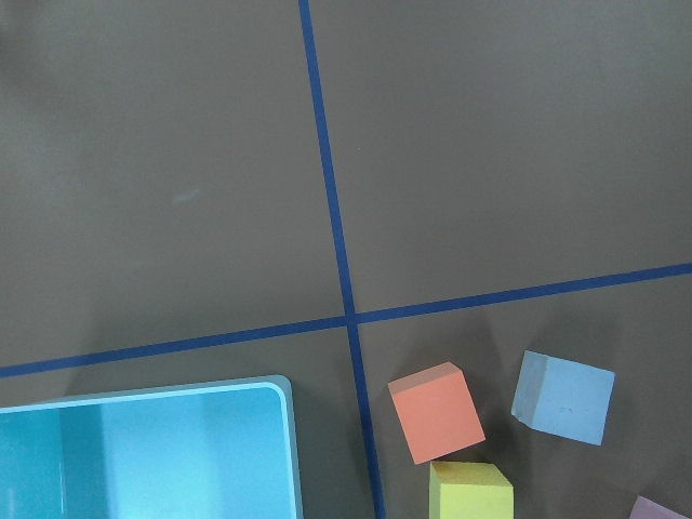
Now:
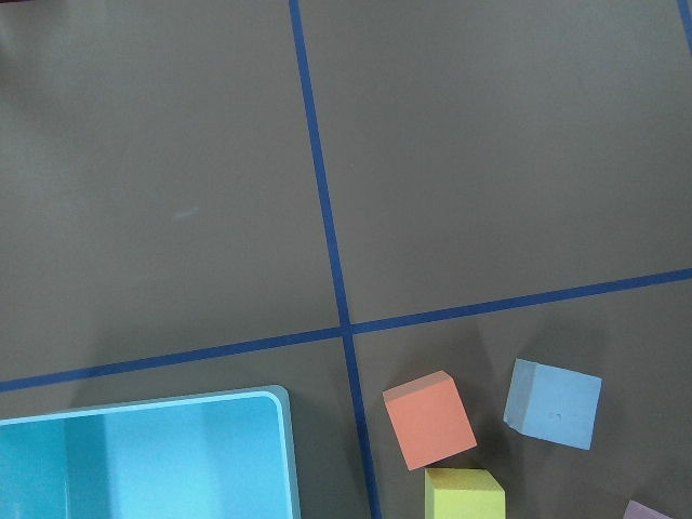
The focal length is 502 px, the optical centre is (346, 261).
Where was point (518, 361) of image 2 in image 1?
[527, 353]
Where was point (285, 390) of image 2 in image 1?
[288, 381]
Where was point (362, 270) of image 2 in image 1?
[368, 258]
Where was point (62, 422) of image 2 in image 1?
[58, 411]
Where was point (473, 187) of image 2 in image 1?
[484, 173]
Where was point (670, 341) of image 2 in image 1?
[684, 334]
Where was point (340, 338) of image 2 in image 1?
[344, 328]
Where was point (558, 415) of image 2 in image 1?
[569, 410]
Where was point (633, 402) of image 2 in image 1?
[643, 396]
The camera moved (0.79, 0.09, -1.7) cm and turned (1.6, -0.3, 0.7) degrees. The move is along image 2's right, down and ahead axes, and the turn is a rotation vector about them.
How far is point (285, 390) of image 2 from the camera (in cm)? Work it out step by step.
In image 1: (288, 381)
Lens distortion: small
With the camera's turn undone = (288, 381) rotated by (-1.6, 0.3, -0.7) degrees = (292, 397)
Disparity in x = 292 - 285 = 7 px, too small to triangulate
Depth by eye ≈ 48.3 cm
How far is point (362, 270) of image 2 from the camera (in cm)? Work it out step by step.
In image 1: (368, 258)
Lens distortion: small
With the camera's turn undone = (368, 258) rotated by (-1.6, 0.3, -0.7) degrees = (371, 272)
Disparity in x = 371 - 362 = 9 px, too small to triangulate
Depth by eye ≈ 50.0 cm
